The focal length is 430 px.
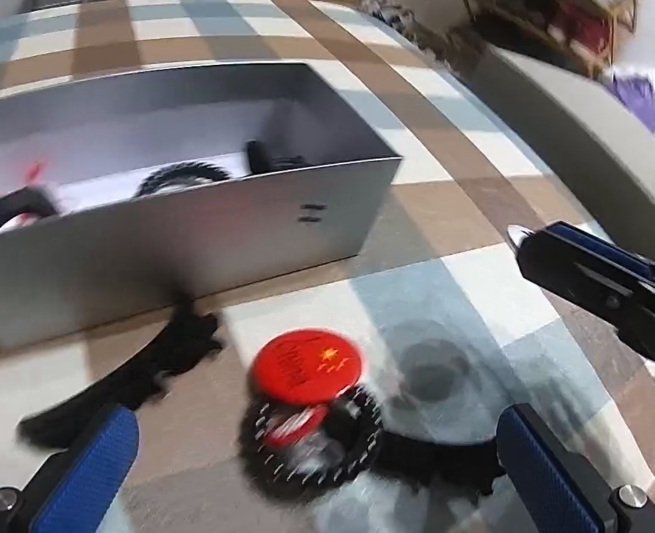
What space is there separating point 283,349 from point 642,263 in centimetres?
15.9

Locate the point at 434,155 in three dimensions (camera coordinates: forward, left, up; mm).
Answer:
(317, -84, 87)

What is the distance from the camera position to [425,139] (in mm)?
331

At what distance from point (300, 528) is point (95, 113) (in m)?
0.208

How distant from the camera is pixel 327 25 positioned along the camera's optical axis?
46.9cm

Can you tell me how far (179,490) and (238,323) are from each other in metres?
0.075

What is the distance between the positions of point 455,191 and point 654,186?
0.842 ft

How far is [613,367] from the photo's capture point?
0.225 meters

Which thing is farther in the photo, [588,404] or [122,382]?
[588,404]

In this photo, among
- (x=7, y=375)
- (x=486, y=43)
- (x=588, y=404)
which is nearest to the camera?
(x=7, y=375)

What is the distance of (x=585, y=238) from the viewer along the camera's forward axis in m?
0.161

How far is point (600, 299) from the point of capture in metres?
0.114

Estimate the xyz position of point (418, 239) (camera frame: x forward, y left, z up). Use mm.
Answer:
(246, -54, 16)

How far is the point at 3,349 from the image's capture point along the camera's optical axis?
0.447ft

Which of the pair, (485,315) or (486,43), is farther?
(486,43)

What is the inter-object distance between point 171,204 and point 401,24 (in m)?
1.994

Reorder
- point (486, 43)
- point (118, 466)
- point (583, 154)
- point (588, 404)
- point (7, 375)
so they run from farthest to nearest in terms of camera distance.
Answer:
1. point (486, 43)
2. point (583, 154)
3. point (588, 404)
4. point (7, 375)
5. point (118, 466)

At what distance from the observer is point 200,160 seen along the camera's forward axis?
0.238 metres

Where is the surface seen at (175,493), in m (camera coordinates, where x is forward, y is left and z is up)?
(0.126, 0.053, -0.079)

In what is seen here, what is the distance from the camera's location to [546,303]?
244 mm

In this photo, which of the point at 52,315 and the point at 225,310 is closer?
the point at 52,315

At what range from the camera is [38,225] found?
0.354 feet

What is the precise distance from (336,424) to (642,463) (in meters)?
0.200
